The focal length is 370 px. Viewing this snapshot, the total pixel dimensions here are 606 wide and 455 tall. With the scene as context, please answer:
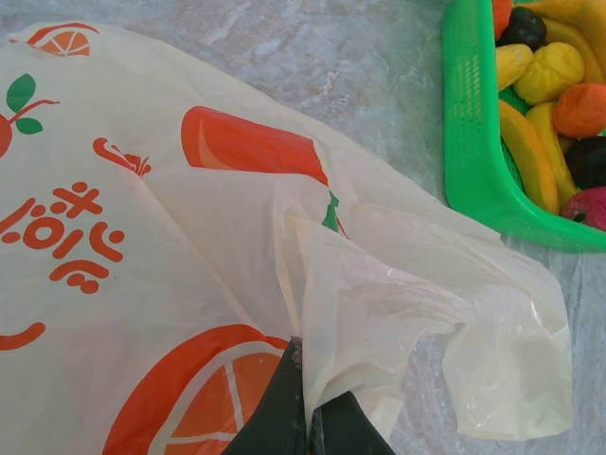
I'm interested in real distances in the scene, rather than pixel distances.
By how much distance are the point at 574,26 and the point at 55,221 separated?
0.591 meters

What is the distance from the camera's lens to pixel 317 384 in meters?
0.068

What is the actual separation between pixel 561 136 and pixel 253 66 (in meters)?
0.368

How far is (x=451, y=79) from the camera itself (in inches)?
16.43

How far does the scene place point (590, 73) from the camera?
0.439 metres

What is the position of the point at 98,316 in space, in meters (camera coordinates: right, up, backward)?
(-0.115, -0.049, -0.209)

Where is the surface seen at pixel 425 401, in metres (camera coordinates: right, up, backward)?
(0.106, -0.147, -0.315)

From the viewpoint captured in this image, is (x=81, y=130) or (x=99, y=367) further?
(x=81, y=130)

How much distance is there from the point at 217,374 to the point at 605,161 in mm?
454

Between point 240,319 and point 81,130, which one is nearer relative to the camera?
point 240,319

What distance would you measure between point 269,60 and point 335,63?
7.5cm

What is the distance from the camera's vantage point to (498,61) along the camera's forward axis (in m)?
0.421

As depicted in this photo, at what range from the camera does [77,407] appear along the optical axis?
19.5 cm

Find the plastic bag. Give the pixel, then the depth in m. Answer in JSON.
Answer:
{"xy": [170, 246], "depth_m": 0.226}

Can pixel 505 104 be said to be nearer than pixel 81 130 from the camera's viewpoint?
No

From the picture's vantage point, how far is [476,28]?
36.6cm

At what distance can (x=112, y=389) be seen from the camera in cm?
19.8

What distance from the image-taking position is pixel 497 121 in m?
0.316
